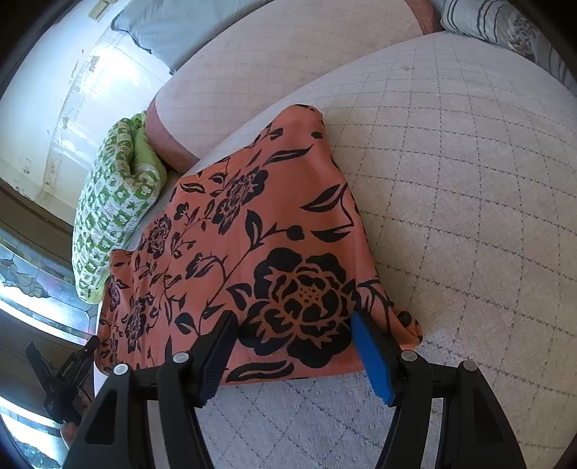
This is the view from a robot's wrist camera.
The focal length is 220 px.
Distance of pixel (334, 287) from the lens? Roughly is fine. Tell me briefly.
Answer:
Roughly 12cm.
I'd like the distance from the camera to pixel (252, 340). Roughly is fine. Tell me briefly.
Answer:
Maybe 12cm.
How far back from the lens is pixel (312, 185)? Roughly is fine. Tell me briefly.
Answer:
Roughly 15cm from the viewpoint.
